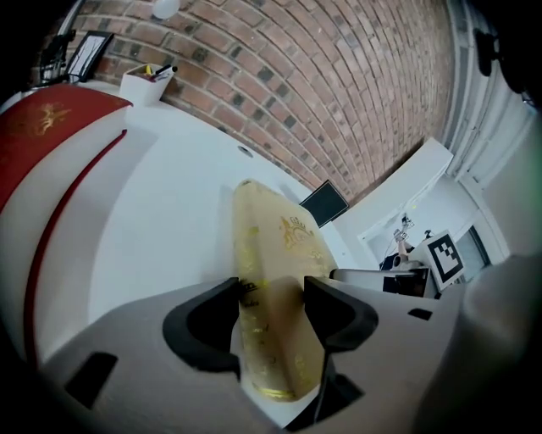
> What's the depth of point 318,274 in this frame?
Somewhere near 11.8 centimeters.
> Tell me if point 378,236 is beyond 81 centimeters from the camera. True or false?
True.
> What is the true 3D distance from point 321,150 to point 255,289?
I get 64.9 centimeters.
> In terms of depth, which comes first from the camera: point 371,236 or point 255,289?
Point 255,289 is in front.
